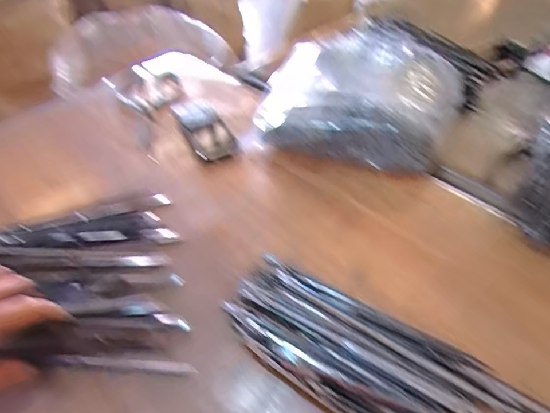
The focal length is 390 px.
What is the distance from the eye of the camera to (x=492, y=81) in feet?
1.997

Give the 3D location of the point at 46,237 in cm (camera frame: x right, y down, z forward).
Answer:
(-22.8, 3.1, 39.5)

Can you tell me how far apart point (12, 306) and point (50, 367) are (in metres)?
0.065

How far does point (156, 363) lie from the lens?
31.1cm

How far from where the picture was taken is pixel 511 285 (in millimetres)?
350

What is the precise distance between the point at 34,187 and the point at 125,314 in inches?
9.75

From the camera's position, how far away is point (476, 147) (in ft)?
1.594

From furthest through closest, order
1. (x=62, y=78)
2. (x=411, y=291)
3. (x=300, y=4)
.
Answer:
(x=300, y=4) > (x=62, y=78) > (x=411, y=291)

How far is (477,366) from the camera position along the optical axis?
0.970 ft

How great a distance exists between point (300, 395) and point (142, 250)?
20.2 cm

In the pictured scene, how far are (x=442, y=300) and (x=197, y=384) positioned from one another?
214 millimetres

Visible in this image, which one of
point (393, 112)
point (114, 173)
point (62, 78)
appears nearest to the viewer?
point (393, 112)

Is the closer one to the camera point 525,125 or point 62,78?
point 525,125

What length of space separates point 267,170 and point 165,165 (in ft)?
0.534

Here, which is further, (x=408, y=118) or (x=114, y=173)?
(x=114, y=173)

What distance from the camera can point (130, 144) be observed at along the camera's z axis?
502mm

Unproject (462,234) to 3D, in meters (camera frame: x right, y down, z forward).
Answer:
(0.185, 0.027, 0.390)

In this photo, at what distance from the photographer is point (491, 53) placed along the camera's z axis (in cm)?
63.9

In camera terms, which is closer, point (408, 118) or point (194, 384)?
point (194, 384)

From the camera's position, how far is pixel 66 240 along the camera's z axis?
39.4 cm

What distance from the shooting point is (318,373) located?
0.287 meters

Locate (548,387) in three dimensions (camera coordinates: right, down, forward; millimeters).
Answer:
(198, 131, 285)

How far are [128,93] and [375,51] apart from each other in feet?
1.225
